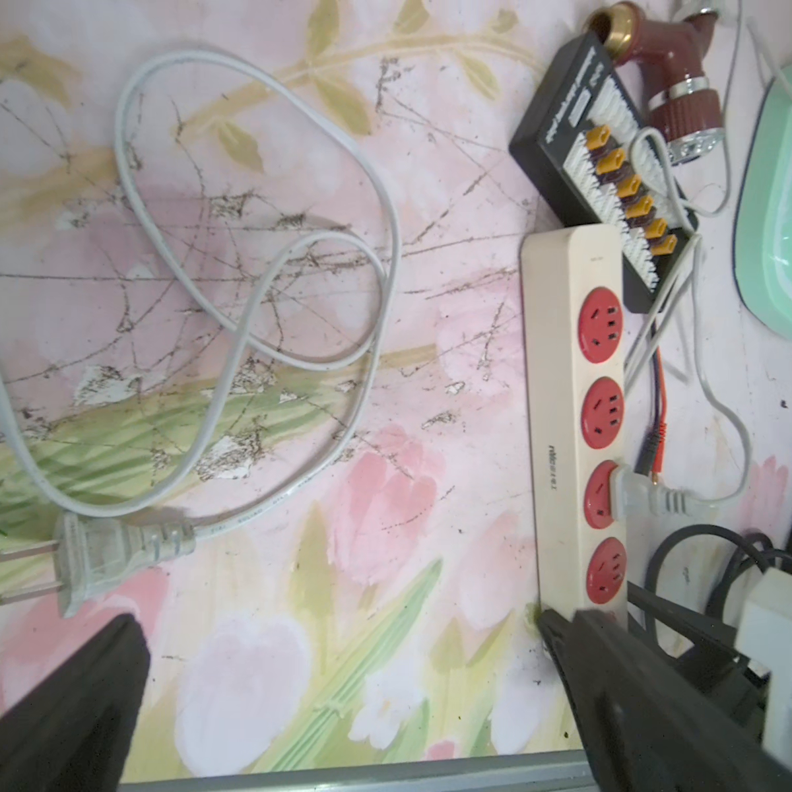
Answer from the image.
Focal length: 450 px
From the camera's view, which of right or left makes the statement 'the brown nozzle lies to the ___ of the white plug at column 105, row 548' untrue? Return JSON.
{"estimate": "left"}
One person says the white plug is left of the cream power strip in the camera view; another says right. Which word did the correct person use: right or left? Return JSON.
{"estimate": "left"}
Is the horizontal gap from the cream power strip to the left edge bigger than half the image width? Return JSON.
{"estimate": "yes"}
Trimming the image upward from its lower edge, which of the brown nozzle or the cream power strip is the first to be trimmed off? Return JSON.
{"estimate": "the cream power strip"}
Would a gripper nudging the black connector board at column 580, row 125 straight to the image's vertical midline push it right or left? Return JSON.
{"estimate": "left"}
